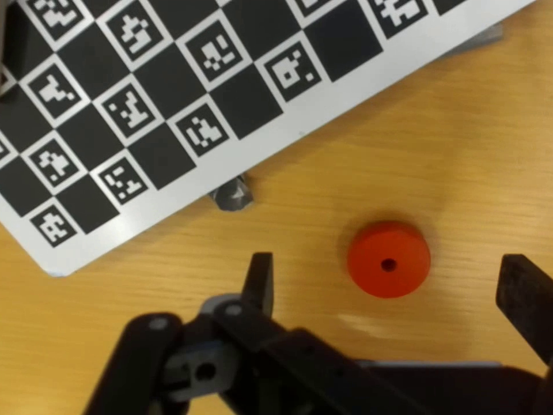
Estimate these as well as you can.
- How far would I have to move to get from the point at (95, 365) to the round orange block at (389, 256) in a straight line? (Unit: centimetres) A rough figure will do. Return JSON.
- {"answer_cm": 18}
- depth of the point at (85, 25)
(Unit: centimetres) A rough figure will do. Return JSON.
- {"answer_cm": 15}
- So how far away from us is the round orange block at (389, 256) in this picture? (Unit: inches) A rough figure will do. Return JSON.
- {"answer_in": 7}
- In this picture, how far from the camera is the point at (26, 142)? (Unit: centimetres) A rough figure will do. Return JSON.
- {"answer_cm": 17}
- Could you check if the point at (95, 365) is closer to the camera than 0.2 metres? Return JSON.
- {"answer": false}
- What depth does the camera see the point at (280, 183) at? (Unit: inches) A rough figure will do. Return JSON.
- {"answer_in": 7}
